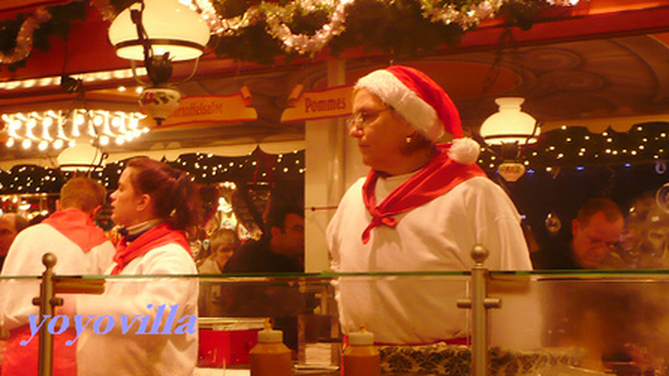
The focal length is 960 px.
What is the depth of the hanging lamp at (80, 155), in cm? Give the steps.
Opposite edges: (57, 156), (105, 157)
Real size ≈ 40.0 cm
Size in pixels = √((105 - 57)² + (157 - 156)²) = 48 px
Depth = focal length × real size / size in pixels = 960 × 40.0 / 48 = 800.0 cm
